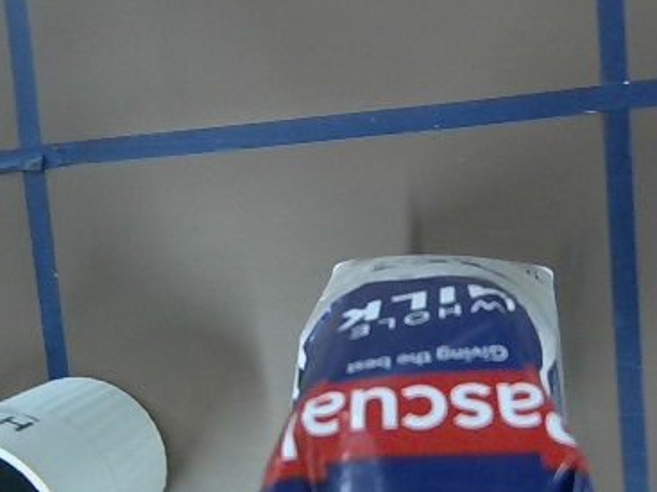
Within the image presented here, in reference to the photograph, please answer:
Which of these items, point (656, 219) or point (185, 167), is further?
point (185, 167)

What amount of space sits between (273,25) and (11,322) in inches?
6.84

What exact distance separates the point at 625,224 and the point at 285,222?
13.5cm

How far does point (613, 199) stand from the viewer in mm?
318

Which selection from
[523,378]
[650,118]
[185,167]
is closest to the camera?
[523,378]

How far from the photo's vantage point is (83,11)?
1.154 ft

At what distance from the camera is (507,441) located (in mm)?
122

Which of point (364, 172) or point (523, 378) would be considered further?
point (364, 172)

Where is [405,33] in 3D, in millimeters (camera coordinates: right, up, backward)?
(30, 84, -328)

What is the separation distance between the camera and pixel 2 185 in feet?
1.20

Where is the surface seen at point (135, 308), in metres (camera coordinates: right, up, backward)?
(-0.083, -0.027, -0.359)

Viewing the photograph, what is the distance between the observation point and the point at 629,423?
0.32 meters

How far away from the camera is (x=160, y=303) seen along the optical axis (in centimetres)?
35.7

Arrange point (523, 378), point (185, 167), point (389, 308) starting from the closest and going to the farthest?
point (523, 378)
point (389, 308)
point (185, 167)

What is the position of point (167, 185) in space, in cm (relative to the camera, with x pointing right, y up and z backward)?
(-6.8, 2.5, -35.1)

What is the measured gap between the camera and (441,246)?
1.086 feet

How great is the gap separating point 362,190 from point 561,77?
8.8 cm

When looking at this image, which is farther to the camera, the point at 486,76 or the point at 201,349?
the point at 201,349

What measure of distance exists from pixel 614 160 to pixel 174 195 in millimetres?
179

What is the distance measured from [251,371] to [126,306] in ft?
0.20

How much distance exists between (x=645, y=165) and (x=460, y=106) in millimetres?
74

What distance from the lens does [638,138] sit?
0.31m

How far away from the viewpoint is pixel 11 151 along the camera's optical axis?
0.36 meters
